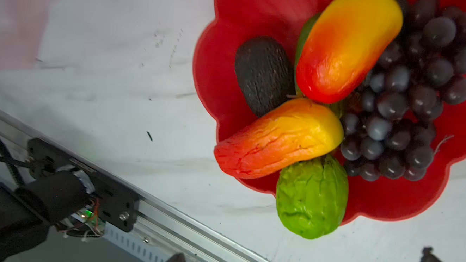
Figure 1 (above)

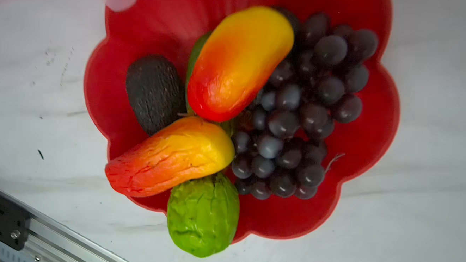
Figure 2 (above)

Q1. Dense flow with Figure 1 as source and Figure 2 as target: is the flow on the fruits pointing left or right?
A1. Left

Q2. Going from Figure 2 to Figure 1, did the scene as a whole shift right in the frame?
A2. Yes

